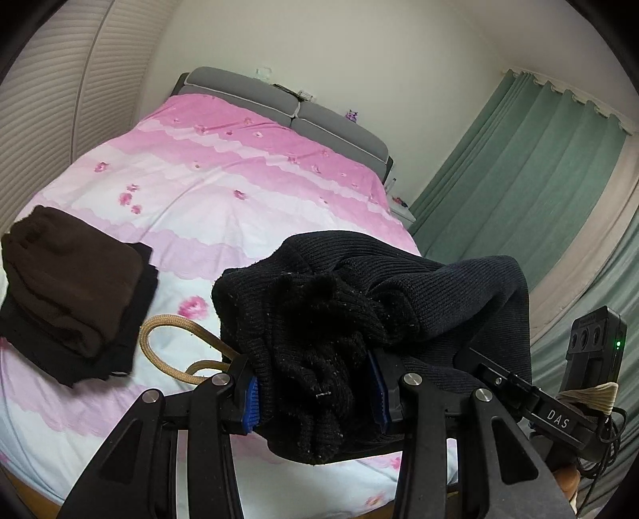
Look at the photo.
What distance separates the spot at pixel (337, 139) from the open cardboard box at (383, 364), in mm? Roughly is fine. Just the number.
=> no open cardboard box in view
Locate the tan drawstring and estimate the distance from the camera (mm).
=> (143, 340), 116 mm
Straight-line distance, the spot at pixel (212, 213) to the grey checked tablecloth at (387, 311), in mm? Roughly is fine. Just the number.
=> no grey checked tablecloth in this image
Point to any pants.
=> (319, 331)
